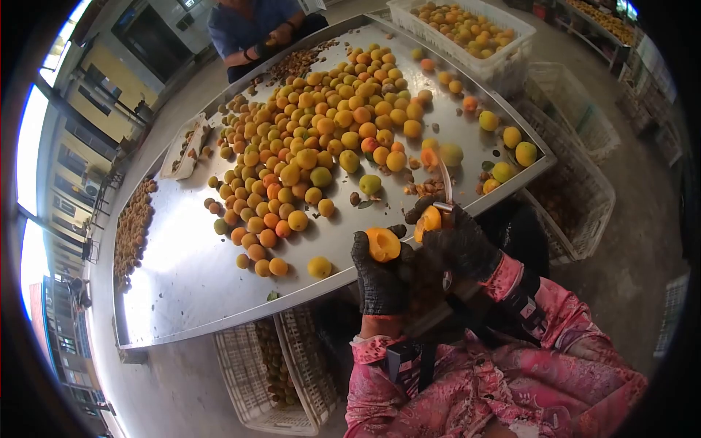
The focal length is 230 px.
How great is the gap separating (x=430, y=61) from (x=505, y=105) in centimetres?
28.2

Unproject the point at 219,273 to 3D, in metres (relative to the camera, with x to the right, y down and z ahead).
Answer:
(-0.380, 0.183, 0.526)

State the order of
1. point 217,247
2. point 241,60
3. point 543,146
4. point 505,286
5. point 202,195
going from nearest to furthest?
1. point 505,286
2. point 543,146
3. point 217,247
4. point 202,195
5. point 241,60

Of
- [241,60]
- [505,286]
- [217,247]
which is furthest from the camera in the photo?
[241,60]

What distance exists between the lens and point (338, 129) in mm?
539

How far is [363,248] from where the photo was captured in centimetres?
29.3

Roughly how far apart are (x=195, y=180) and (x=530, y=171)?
3.551ft

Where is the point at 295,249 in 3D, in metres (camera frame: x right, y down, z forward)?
(-0.140, 0.096, 0.508)

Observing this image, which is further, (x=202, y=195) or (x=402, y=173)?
(x=202, y=195)

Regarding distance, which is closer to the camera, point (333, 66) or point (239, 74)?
point (333, 66)

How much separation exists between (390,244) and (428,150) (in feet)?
0.814

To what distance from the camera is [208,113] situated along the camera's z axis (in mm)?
878

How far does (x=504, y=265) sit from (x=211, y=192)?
2.781 ft

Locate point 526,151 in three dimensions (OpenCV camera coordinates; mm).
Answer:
(364, -120, 362)

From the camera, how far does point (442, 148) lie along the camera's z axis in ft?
1.416

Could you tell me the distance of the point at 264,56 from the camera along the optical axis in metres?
0.736

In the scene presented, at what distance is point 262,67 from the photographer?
0.810 m

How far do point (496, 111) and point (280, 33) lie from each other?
2.731 ft

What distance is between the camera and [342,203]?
50.7 cm

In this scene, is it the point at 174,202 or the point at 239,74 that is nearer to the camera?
the point at 174,202

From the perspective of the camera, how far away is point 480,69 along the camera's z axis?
1.451ft

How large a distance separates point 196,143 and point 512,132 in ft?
3.515

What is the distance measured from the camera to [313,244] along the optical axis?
51.0cm
